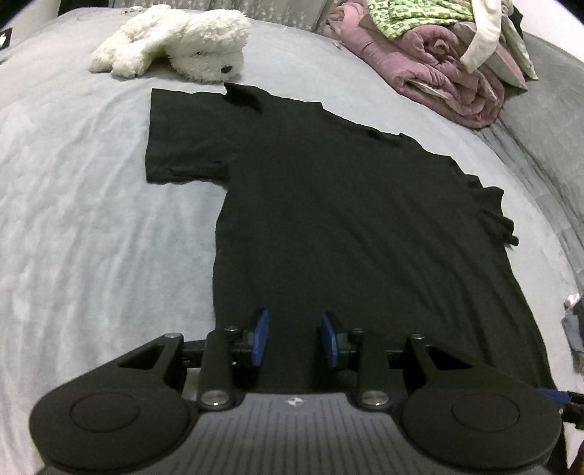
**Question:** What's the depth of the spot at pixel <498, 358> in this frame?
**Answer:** 20.1 centimetres.

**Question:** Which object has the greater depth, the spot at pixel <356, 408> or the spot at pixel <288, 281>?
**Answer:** The spot at pixel <288, 281>.

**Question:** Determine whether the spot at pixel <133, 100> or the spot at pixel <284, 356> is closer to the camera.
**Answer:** The spot at pixel <284, 356>.

